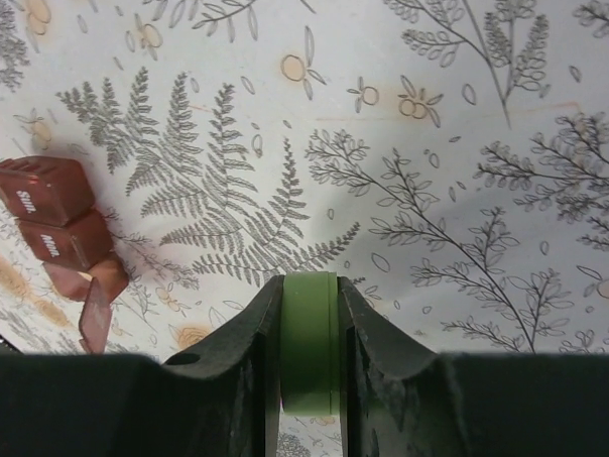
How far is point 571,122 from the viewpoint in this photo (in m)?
0.113

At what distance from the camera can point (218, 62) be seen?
0.143 meters

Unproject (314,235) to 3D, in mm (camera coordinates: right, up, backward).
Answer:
(4, -3, -171)

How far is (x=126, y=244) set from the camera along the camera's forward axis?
0.728 ft

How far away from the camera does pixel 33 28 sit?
0.164 m

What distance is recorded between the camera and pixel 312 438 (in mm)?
270

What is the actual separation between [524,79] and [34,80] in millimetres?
198

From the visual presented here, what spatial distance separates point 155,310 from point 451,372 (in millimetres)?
245

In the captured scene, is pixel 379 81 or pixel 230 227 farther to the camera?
pixel 230 227

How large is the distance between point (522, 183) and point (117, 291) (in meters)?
0.215

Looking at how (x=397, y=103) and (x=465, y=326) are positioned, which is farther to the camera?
(x=465, y=326)

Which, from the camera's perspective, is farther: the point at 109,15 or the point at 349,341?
the point at 109,15

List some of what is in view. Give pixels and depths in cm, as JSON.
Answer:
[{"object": "thin green cap", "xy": [309, 342], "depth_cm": 11.9}, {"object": "pill box", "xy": [56, 232], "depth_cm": 19.8}]

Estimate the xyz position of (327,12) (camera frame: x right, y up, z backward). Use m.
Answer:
(0.007, 0.066, -0.121)

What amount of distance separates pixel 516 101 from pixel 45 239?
221 millimetres

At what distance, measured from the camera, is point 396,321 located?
0.181 meters

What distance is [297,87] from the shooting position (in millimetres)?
137

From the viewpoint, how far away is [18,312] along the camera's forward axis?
32.7 cm
